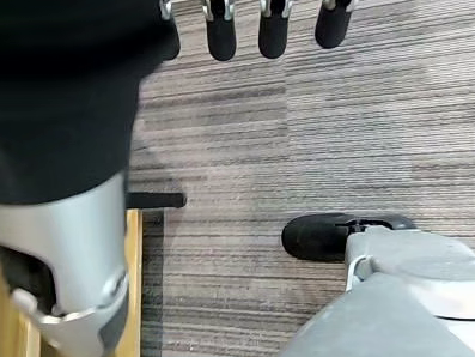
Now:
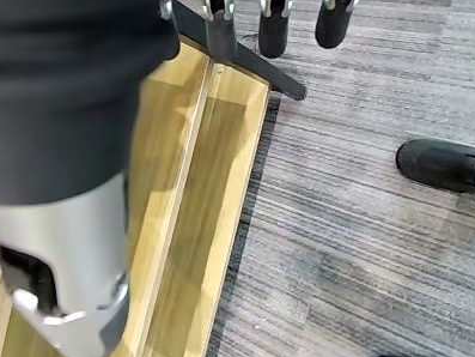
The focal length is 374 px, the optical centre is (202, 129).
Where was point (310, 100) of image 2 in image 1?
[191, 203]
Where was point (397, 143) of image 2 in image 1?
[280, 226]
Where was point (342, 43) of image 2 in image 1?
[207, 142]
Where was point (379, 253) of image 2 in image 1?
hidden
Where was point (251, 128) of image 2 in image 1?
[134, 253]
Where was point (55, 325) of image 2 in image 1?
on the gripper
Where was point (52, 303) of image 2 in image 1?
on the gripper
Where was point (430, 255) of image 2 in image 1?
hidden
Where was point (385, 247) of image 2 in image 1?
hidden
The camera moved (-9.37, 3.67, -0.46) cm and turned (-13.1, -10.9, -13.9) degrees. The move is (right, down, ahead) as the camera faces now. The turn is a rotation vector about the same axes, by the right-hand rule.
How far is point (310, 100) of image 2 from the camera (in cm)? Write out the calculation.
Match in image 1: (191, 203)
Lens distortion: small
Corrected for the turn = (191, 203) rotated by (13.1, 10.9, 13.9) degrees = (255, 121)
Parallax in x = 255 - 310 = -55 px
Pixels from centre = 255 - 202 = 53 px
Depth = (focal length * move right - pixels from centre * move ahead) / parallax = (374 * (-9.37) - 53 * (-0.46)) / (-55) = (-3504.38 - (-24.38)) / (-55) = -3480 / (-55) = 63.3 cm
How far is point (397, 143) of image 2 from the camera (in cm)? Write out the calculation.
Match in image 1: (280, 226)
Lens distortion: small
Corrected for the turn = (280, 226) rotated by (13.1, 10.9, 13.9) degrees = (337, 166)
Parallax in x = 337 - 397 = -60 px
Pixels from centre = 337 - 202 = 135 px
Depth = (focal length * move right - pixels from centre * move ahead) / parallax = (374 * (-9.37) - 135 * (-0.46)) / (-60) = (-3504.38 - (-62.1)) / (-60) = -3442.28 / (-60) = 57.4 cm
